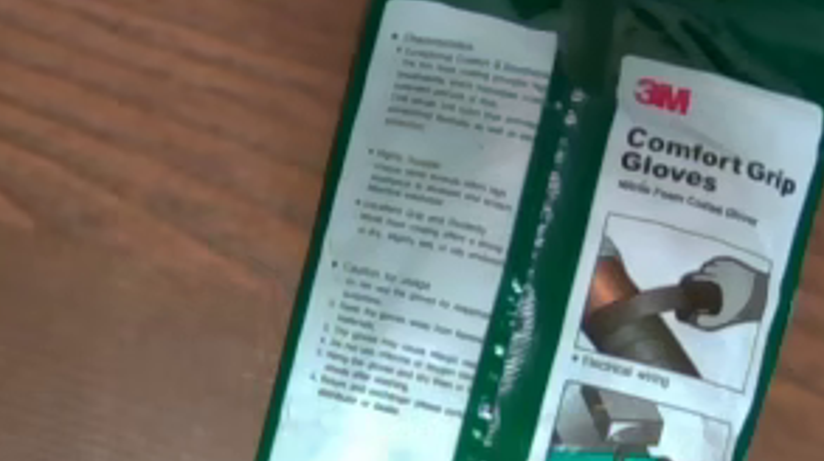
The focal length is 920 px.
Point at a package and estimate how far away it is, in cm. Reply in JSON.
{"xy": [594, 102], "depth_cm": 25.5}
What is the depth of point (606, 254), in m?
0.250
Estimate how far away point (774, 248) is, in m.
0.252
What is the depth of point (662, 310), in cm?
24.9
